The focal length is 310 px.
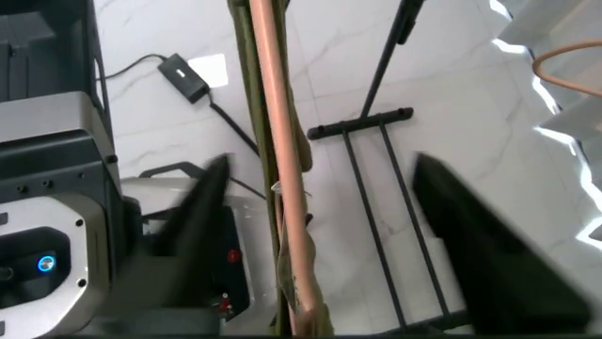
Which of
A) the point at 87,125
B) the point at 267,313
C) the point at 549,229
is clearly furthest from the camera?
the point at 549,229

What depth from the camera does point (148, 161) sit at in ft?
3.631

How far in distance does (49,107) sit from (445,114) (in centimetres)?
118.8

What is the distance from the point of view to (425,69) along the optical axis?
1224mm

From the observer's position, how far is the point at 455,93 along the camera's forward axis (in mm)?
1191

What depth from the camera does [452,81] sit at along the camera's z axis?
1.207m

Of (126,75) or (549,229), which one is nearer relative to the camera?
(549,229)

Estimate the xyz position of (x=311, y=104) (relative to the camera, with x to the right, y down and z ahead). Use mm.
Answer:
(47, -251, 1177)

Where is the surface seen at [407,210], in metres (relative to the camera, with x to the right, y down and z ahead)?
(0.375, 0.140, 1.057)

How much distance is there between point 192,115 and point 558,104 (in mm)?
1377

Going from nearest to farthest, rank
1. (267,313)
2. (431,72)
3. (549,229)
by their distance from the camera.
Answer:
1. (267,313)
2. (549,229)
3. (431,72)

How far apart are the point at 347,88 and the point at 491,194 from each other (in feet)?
2.133

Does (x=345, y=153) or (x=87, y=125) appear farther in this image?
(x=345, y=153)

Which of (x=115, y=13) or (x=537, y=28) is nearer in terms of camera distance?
(x=537, y=28)

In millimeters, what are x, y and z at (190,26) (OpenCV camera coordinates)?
(-467, -612, 1293)

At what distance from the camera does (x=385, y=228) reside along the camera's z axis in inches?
40.86

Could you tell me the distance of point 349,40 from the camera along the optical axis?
126.8cm

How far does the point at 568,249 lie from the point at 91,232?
1325 mm

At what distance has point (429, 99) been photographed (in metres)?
1.184

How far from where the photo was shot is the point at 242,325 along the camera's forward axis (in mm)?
732

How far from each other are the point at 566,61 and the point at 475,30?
1.170 feet

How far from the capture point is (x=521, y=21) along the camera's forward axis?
3.749 ft

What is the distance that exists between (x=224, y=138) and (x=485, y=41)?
114.4 centimetres
